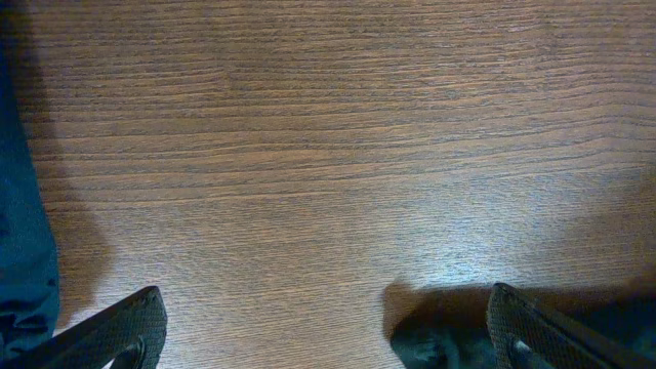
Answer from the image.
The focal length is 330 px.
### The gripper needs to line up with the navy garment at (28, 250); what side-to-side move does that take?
Approximately 133 mm to the left.

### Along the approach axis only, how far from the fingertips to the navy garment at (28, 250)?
The navy garment at (28, 250) is 47 mm ahead.

